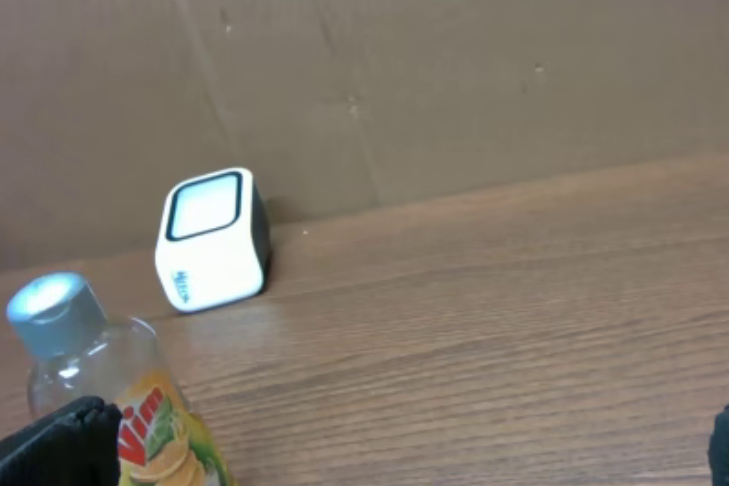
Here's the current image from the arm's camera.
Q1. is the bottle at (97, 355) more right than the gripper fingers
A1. no

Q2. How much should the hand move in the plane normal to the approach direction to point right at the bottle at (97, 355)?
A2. 5.7 inches left, 3.6 inches down

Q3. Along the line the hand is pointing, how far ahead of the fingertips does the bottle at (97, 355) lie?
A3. approx. 5.3 inches

